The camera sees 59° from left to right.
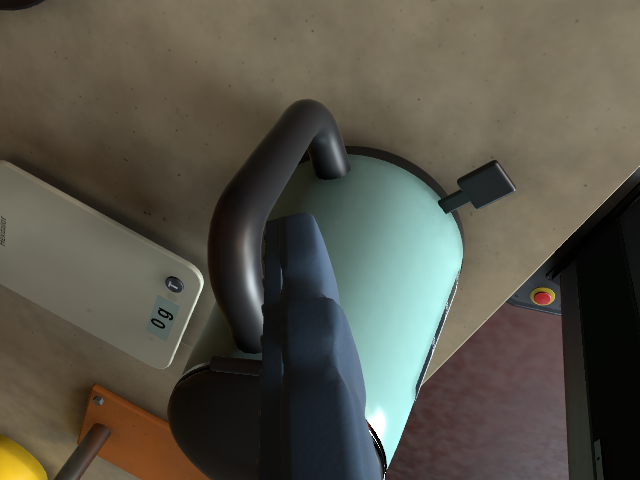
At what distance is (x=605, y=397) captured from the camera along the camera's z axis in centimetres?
78.3

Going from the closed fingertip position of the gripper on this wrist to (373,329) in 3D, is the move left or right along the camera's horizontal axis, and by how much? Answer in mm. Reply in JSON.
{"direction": "right", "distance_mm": 38}

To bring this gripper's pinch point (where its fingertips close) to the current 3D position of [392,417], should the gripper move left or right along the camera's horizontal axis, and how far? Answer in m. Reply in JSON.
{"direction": "right", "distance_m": 0.047}

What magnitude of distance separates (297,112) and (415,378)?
160 millimetres

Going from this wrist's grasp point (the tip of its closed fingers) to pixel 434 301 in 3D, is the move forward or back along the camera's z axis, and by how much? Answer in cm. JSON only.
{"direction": "forward", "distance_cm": 21.1}

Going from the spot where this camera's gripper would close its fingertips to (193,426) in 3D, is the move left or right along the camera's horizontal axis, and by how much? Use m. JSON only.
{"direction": "left", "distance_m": 0.054}

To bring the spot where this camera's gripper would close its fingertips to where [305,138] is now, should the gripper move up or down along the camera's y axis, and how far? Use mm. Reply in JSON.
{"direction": "up", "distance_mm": 58}

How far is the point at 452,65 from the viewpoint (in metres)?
0.353

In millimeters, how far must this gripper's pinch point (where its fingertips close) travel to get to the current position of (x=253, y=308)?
123

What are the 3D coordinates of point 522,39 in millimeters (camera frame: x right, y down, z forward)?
(118, -117, 333)

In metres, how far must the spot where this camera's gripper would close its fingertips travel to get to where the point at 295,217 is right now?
0.014

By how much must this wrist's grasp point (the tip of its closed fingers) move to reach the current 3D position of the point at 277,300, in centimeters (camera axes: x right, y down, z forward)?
(0.3, 0.7, -3.2)

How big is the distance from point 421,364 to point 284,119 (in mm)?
157

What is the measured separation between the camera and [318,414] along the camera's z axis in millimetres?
79

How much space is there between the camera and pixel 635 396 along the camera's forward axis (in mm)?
727

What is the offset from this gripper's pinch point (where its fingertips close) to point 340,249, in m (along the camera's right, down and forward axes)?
(0.022, 0.001, 0.185)

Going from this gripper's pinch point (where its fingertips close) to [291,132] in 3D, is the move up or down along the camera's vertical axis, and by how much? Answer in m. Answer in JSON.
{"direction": "up", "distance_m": 0.060}

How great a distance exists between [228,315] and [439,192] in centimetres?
19.5

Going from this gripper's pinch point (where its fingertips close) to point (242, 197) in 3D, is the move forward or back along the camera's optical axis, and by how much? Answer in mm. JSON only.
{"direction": "forward", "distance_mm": 115}

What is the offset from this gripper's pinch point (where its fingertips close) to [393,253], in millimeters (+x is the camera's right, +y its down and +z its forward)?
(53, 3, 196)
